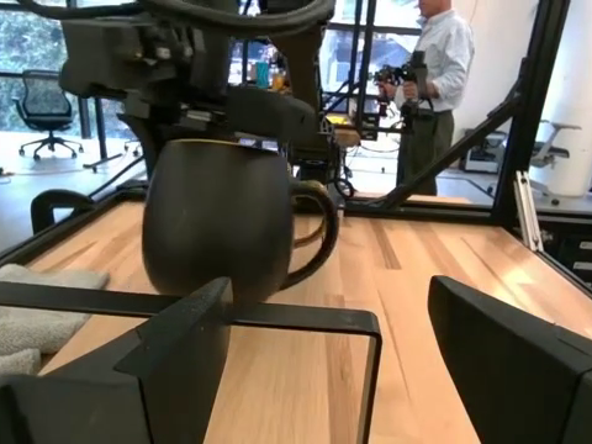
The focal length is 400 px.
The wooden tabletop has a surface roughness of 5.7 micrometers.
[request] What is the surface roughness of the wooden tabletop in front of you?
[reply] The wooden tabletop has a surface roughness of 5.7 micrometers.
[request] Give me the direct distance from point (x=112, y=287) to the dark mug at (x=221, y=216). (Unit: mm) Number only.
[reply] 283
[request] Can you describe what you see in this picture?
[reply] A dark mug is held up by a black robotic gripper over a wooden table, with a gray cloth on the left and a person standing in the background of a bright room.
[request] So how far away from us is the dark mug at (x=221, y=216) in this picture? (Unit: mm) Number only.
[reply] 246
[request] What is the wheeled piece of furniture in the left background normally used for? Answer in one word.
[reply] Sitting
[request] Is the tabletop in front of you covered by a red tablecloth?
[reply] No, the wooden tabletop is not covered by a red tablecloth.
